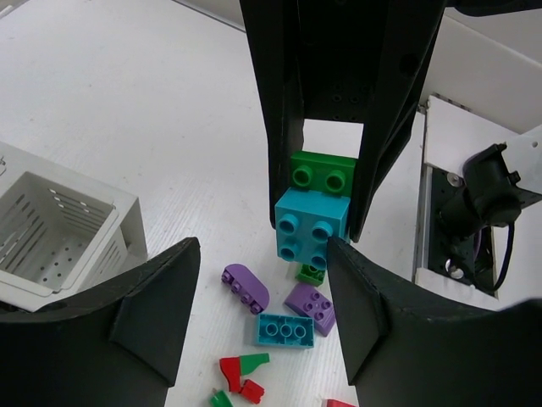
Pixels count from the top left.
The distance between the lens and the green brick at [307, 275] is 409 millimetres.
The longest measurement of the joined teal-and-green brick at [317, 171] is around 29 millimetres.
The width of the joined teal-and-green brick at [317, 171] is 17 millimetres.
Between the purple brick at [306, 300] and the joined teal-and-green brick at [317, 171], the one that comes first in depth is the joined teal-and-green brick.
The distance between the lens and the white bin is 349 millimetres.
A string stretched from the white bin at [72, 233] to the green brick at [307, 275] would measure 269 millimetres.
